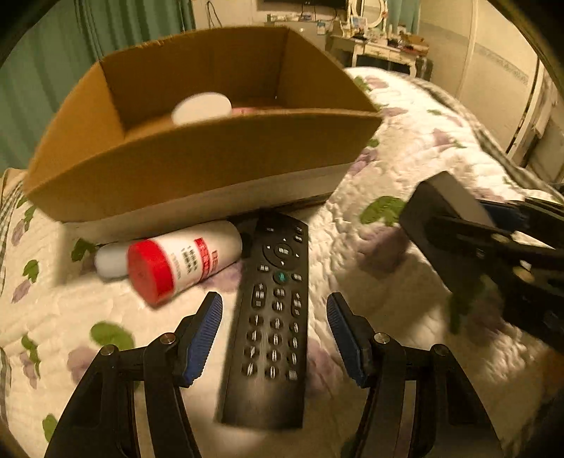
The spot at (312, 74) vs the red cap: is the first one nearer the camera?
no

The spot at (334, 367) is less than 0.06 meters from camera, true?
no

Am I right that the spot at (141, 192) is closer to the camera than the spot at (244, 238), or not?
yes

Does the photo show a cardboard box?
yes

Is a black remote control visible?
yes

